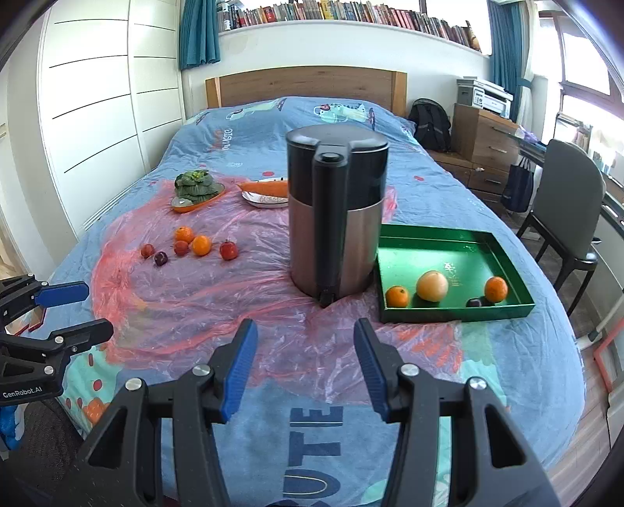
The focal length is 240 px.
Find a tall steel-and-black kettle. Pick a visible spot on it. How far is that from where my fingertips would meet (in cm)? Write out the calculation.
Where the fingertips would meet: pixel (306, 327), depth ≈ 12.9 cm
Tall steel-and-black kettle: pixel (336, 164), depth ≈ 18.3 cm
Ahead = object depth − fingertip depth = 18.3 − 12.9 = 5.4 cm
Right of the fingertips ≈ 2.5 cm
Down from the fingertips ≈ -11.5 cm
Straight-line distance = √(ahead² + right² + down²) = √(5.4² + 2.5² + (-11.5)²) = 12.9 cm
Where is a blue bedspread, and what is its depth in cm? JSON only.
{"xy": [239, 139], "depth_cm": 112.5}
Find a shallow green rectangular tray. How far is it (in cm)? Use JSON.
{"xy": [468, 257], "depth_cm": 41.0}
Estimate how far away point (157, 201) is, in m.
0.66
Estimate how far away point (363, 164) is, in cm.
23.5
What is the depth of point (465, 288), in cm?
35.0
